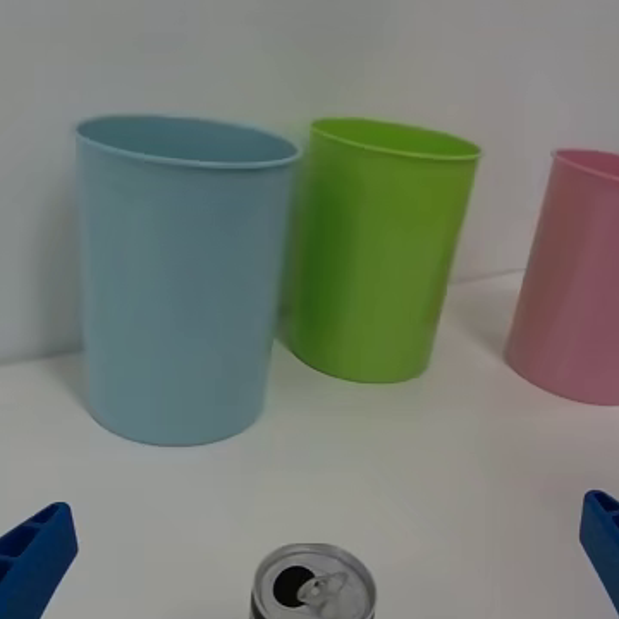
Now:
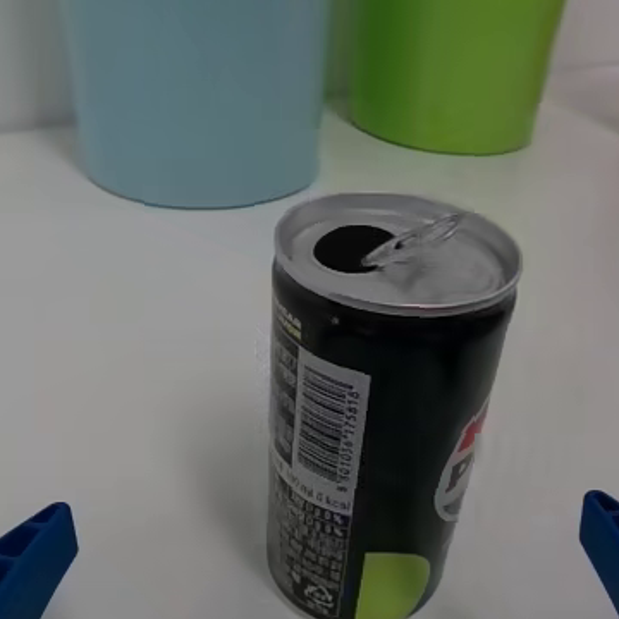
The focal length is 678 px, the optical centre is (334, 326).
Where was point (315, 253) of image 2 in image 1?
[273, 591]
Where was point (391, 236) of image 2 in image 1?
[313, 575]
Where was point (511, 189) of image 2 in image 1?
[409, 419]
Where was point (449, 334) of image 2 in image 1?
out of view
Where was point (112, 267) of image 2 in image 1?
[116, 504]
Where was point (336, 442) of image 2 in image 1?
out of view
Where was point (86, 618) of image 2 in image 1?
out of view
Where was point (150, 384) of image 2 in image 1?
[152, 611]
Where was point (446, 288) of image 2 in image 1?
[338, 618]
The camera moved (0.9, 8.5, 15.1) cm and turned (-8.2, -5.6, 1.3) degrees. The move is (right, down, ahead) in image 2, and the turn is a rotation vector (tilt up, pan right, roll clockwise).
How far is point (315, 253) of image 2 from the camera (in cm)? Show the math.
In image 1: (273, 591)
Lens distortion: small
Without the rotation = (273, 591) rotated by (8.2, 5.6, -1.3) degrees = (345, 484)
Disparity in y = 484 − 253 = 231 px
Pixels from centre = 484 − 326 = 158 px
Depth = (focal length × move down − pixels from centre × move ahead) ÷ disparity = (678 × 8.5 − 158 × 15.1) ÷ 231 = (5763 − 2385.8) ÷ 231 = 3377.2 ÷ 231 = 14.6 cm
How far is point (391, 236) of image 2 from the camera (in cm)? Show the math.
In image 1: (313, 575)
Lens distortion: small
Without the rotation = (313, 575) rotated by (8.2, 5.6, -1.3) degrees = (383, 470)
Disparity in y = 470 − 236 = 234 px
Pixels from centre = 470 − 326 = 144 px
Depth = (focal length × move down − pixels from centre × move ahead) ÷ disparity = (678 × 8.5 − 144 × 15.1) ÷ 234 = (5763 − 2174.4) ÷ 234 = 3588.6 ÷ 234 = 15.3 cm
